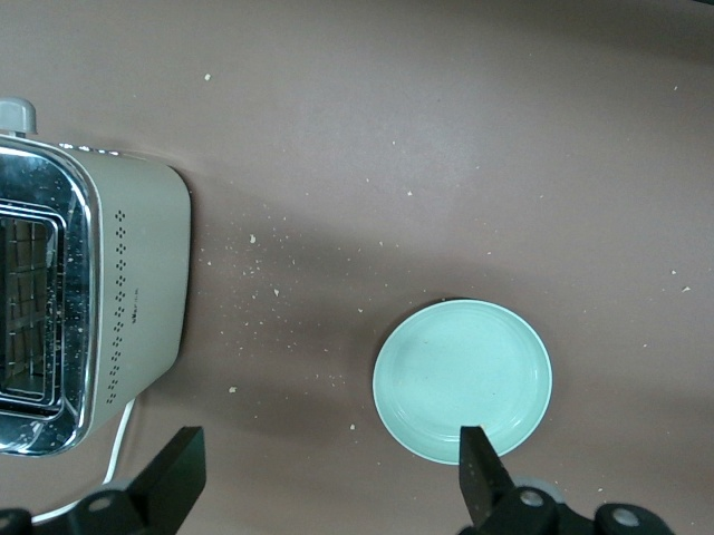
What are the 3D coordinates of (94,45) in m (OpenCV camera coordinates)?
(-0.284, -0.242, 0.456)

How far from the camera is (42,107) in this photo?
0.470 metres

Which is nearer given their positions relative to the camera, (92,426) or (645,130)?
(92,426)

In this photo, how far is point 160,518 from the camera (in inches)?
4.60

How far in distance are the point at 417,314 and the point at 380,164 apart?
6.61 inches

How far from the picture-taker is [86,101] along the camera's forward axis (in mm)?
467

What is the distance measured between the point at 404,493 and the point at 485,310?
0.257 meters

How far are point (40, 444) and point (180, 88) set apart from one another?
36.0cm

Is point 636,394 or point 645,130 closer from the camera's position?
point 645,130

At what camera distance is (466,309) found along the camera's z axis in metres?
0.481

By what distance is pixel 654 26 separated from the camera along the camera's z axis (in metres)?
0.430

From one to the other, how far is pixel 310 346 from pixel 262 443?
0.143 m

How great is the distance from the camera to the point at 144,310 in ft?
1.300

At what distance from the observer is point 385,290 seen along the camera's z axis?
19.36 inches

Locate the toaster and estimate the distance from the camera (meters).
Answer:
(134, 301), 0.375 meters

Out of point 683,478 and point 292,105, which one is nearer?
point 292,105

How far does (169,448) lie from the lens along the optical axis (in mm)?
132

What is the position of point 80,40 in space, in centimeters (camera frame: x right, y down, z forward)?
(-29.7, -24.6, 45.6)
